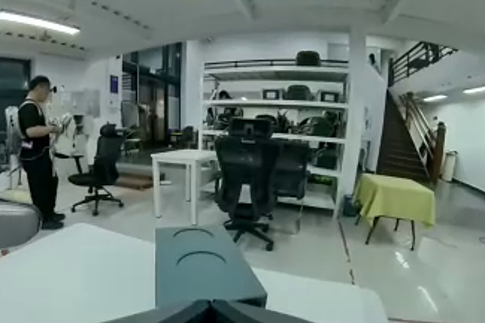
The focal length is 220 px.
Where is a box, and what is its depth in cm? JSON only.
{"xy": [205, 265], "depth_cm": 36.2}
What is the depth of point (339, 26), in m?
2.565
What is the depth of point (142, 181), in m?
3.929
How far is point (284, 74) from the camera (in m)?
2.725
